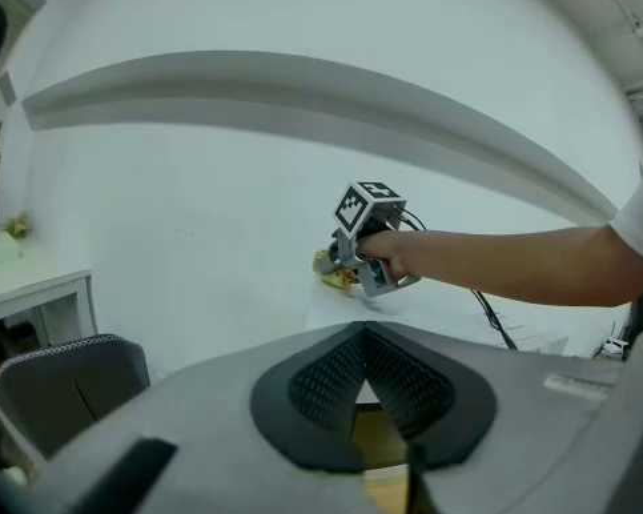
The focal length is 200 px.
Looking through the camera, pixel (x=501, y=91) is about 12.9 in away.
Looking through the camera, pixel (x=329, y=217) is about 22.4 in away.
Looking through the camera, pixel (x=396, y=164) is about 21.2 in away.
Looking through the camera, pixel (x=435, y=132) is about 20.2 in away.
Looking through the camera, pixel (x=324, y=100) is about 19.9 in away.
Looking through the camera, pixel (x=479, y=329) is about 9.9 in away.
